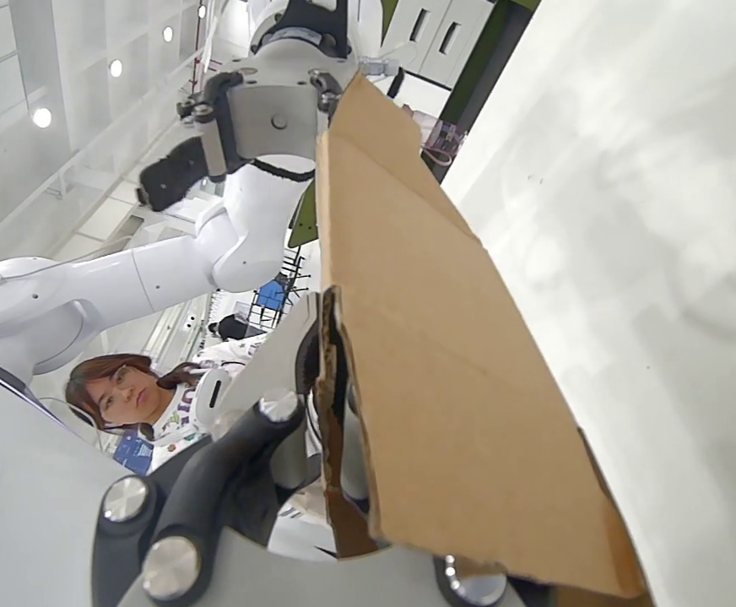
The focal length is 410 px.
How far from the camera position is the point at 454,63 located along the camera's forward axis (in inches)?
52.29

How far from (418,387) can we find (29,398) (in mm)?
504

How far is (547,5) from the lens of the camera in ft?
1.29

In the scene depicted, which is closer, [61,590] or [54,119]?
[61,590]

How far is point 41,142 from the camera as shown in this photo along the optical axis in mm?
4214

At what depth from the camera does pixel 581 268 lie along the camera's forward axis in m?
0.28

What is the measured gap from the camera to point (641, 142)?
9.74 inches

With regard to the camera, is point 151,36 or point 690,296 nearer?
point 690,296

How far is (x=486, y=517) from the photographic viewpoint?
0.07 m

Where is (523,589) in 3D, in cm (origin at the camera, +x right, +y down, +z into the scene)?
(2.5, 4.6, 6.4)

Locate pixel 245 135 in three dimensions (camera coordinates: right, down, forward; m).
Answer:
(-0.065, -0.090, 0.206)

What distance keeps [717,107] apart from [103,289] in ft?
1.89

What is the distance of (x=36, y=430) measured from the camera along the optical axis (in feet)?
1.18

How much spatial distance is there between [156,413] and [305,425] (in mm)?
1040

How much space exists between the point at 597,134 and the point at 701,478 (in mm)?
232

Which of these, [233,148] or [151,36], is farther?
[151,36]

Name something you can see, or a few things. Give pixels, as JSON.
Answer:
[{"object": "carton", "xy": [419, 369]}]

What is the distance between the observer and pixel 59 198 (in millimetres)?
4610
